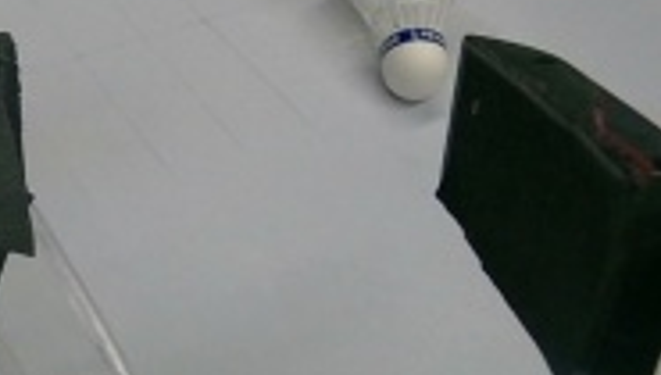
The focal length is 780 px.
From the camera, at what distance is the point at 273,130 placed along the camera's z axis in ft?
0.94

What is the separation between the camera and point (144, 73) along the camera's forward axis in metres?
0.29

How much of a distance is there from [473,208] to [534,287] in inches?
0.60

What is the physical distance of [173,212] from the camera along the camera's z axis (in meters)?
0.25

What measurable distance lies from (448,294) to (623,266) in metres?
0.17

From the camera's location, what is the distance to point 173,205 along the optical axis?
250 mm

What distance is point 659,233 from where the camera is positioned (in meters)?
0.08

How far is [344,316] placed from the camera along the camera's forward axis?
0.24 meters

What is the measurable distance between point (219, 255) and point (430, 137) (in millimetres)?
106

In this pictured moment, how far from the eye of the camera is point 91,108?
0.884ft

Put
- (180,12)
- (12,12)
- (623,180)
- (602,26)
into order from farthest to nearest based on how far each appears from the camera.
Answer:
(602,26), (180,12), (12,12), (623,180)

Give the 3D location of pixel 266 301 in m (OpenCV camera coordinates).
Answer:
(-0.020, 0.034, 0.235)

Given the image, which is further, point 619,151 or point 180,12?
point 180,12

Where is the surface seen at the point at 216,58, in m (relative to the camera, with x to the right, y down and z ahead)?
(-0.046, -0.052, 0.308)

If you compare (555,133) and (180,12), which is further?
(180,12)

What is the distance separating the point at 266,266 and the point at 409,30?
11.7 centimetres

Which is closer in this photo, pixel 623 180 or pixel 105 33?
pixel 623 180

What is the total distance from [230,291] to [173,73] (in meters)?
0.10

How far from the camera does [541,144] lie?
0.307 feet

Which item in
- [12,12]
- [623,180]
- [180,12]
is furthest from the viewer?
[180,12]

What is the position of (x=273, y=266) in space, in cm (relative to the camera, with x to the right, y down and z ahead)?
(-1.9, 2.4, 24.5)

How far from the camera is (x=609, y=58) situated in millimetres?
379
